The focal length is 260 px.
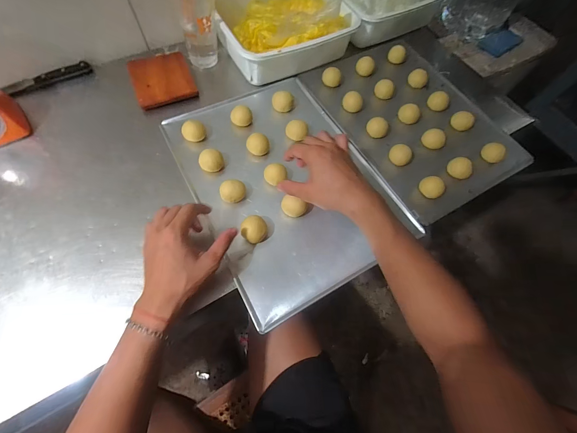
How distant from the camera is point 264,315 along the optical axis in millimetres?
395

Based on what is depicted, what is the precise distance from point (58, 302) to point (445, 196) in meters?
0.660

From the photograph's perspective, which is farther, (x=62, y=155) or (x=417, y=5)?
(x=417, y=5)

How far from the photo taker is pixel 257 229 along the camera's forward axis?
42.4 centimetres

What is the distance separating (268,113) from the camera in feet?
1.885

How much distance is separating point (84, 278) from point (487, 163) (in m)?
0.760

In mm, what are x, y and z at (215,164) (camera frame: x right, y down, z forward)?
(-134, -97, 488)

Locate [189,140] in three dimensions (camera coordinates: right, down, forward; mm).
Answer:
(-194, -149, 519)

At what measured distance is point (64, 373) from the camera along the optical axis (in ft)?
1.126

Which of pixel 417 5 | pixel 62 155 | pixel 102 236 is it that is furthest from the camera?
pixel 417 5

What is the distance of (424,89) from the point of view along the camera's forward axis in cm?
63.7

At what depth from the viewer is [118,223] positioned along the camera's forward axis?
0.439 metres

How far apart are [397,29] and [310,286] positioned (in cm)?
66.5

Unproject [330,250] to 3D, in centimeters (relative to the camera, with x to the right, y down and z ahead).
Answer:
(7.0, 5.5, 43.7)

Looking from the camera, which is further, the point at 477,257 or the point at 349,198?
the point at 477,257

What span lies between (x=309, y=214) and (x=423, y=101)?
41.7 cm

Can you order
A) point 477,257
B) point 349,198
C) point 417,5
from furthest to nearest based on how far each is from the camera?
1. point 477,257
2. point 417,5
3. point 349,198

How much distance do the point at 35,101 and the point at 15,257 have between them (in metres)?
0.337

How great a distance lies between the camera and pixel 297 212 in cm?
46.1

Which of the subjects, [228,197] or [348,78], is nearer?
[228,197]

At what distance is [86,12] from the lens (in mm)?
559

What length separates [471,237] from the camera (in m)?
1.343

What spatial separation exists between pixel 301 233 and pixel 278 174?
117 mm
